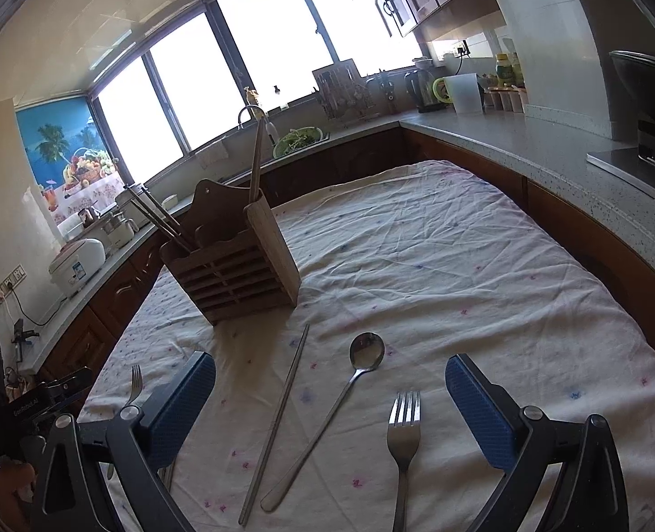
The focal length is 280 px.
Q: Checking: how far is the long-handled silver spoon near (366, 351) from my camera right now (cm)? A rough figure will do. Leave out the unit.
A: 23
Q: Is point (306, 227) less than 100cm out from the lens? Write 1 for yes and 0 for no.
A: 1
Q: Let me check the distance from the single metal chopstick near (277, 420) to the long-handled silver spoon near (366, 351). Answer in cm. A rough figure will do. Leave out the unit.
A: 10
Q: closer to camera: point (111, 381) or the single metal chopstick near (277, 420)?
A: single metal chopstick near (277, 420)
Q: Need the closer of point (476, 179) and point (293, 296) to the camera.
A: point (293, 296)
